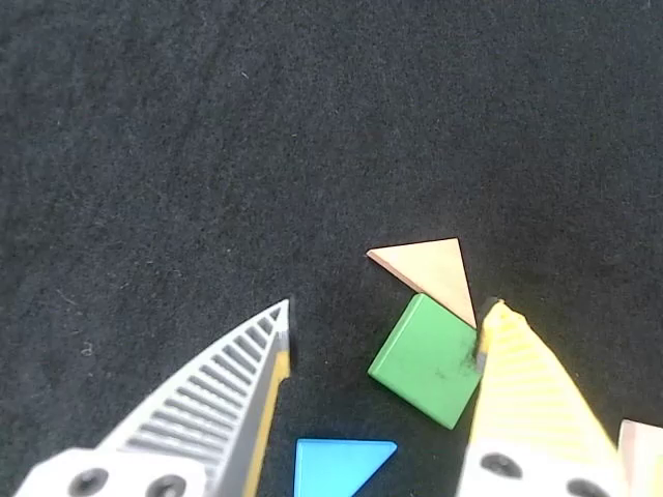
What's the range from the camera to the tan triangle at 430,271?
0.178 meters
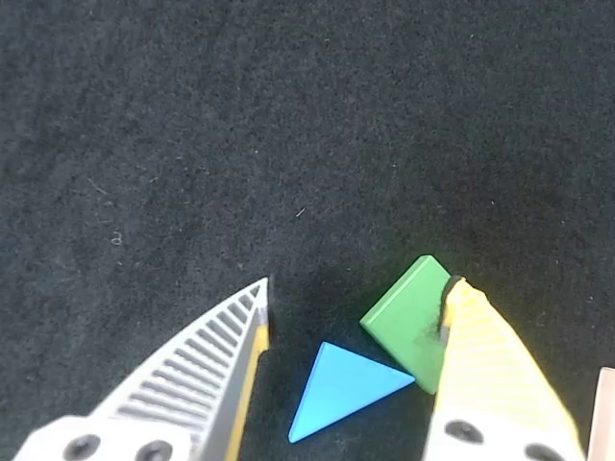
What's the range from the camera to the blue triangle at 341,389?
0.149 meters
